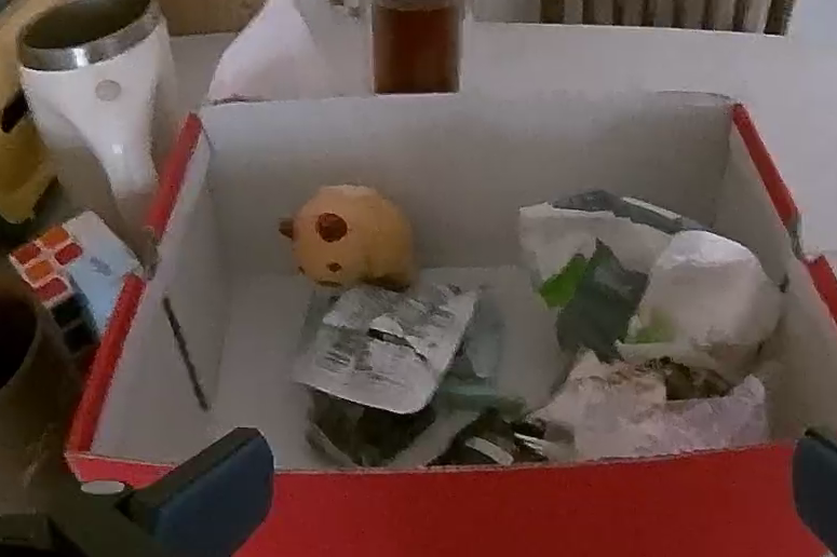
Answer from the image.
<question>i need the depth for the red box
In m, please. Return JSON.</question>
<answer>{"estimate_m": 0.35}</answer>
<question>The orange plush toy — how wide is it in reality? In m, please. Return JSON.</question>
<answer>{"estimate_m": 0.05}</answer>
